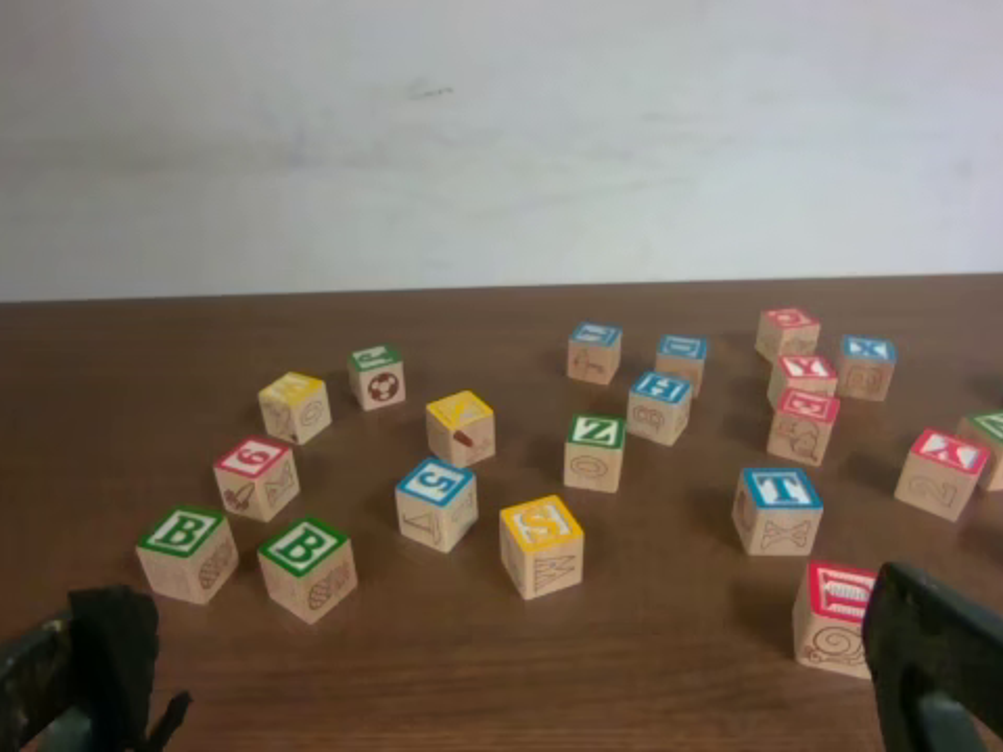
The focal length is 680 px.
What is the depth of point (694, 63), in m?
0.531
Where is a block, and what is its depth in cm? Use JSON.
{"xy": [542, 539], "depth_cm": 30.1}
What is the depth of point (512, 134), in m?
0.558
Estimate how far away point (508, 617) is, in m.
0.302
